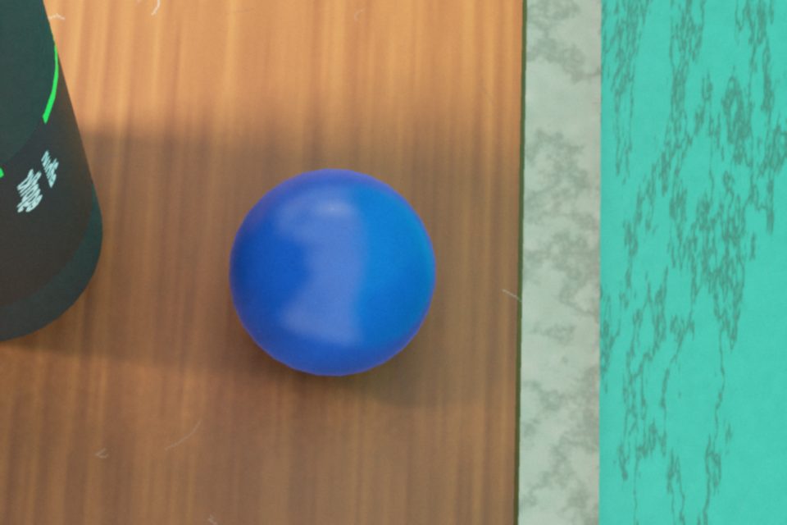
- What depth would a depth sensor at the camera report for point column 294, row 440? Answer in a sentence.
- In camera coordinates, point column 294, row 440 has a depth of 63.4cm.
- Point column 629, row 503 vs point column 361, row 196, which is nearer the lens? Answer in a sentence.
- Of point column 629, row 503 and point column 361, row 196, the shallower in depth is point column 361, row 196.
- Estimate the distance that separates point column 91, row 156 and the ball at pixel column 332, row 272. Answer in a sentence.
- The straight-line distance between point column 91, row 156 and the ball at pixel column 332, row 272 is 12.0cm.
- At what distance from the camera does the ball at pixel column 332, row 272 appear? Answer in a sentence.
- The depth of the ball at pixel column 332, row 272 is 58.2cm.
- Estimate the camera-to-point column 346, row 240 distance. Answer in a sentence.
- Point column 346, row 240 sits 58.5cm from the camera.
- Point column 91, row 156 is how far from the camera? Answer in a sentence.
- Seen from the camera, point column 91, row 156 lies at a depth of 65.7cm.
